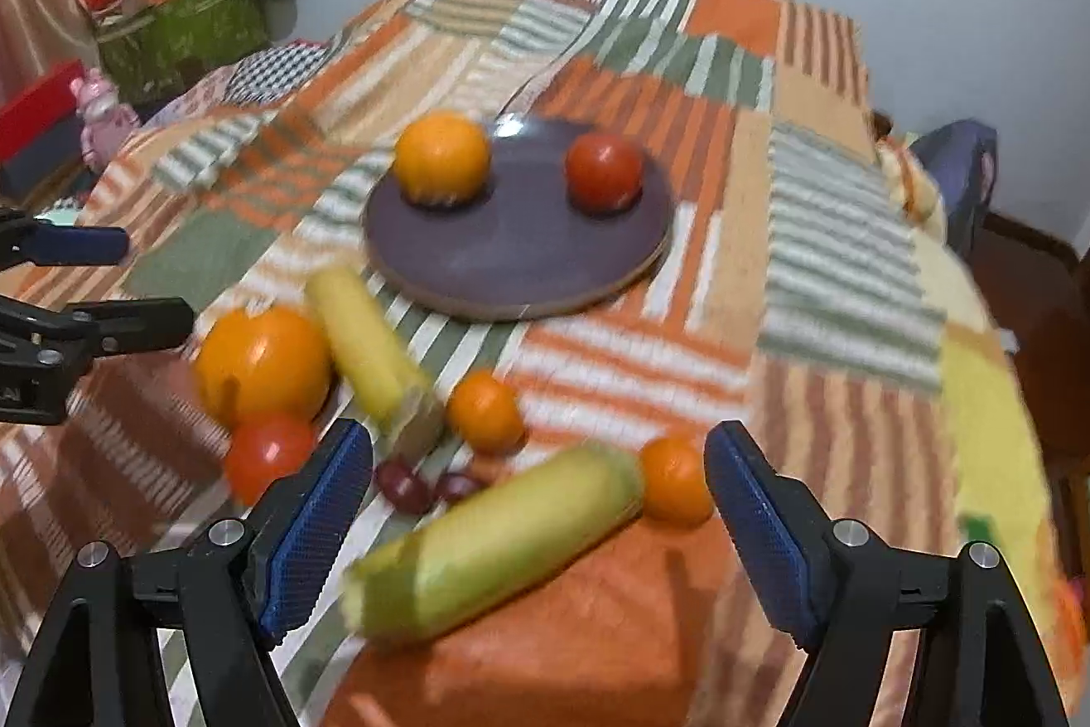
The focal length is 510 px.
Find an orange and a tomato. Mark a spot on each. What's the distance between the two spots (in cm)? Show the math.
Orange: pixel (441, 152), depth ≈ 30.1 cm
Tomato: pixel (602, 167), depth ≈ 29.1 cm
Offset in the image plane ≈ 9.7 cm
Depth offset = 30.1 - 29.1 = 1.0 cm
Total distance = √(offset in the image plane² + depth offset²) = √(9.7² + 1.0²) = 9.8 cm
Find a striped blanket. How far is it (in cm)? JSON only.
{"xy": [630, 690], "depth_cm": 13.6}
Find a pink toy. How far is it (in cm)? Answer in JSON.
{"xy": [110, 122], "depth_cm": 68.1}
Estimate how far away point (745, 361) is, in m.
0.248
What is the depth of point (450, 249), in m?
0.298
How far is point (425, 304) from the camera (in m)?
0.269
